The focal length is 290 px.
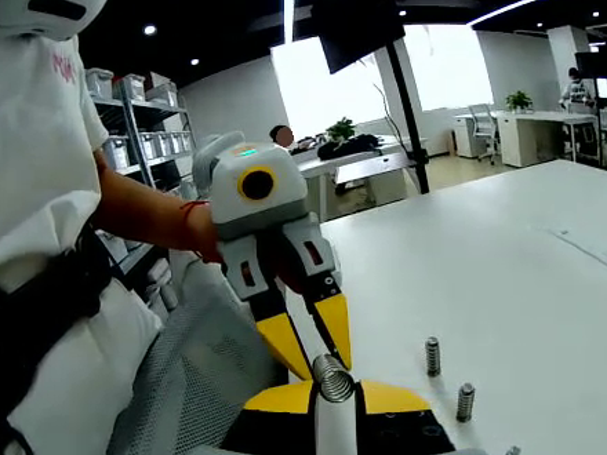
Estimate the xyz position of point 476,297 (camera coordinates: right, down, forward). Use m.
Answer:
(0.263, 0.105, 0.379)

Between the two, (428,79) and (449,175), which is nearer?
(449,175)

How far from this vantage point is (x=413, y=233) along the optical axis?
653 millimetres

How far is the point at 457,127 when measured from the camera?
426.5 cm

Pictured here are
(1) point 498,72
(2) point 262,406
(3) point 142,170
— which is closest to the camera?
(2) point 262,406

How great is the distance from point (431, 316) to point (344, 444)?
0.226 m

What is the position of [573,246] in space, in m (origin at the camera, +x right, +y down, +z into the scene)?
(0.512, 0.026, 0.379)

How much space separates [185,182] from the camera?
9.366 ft

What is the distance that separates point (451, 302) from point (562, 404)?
23.9 centimetres

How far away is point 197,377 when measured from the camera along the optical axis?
0.964 feet

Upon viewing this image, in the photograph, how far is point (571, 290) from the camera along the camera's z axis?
295 millimetres

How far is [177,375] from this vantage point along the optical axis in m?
0.275

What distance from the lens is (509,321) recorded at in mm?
307

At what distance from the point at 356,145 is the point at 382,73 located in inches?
104.30

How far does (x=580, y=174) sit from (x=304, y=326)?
104.3 centimetres

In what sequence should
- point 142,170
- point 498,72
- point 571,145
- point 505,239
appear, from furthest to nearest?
1. point 498,72
2. point 571,145
3. point 142,170
4. point 505,239

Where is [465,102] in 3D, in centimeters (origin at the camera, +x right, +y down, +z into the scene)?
(285.8, -234.9, 436.4)

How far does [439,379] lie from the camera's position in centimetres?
27.7

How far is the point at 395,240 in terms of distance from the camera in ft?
2.122

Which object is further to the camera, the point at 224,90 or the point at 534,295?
the point at 224,90

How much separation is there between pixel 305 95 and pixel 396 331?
15.070 ft

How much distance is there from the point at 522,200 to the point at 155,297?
201.8cm
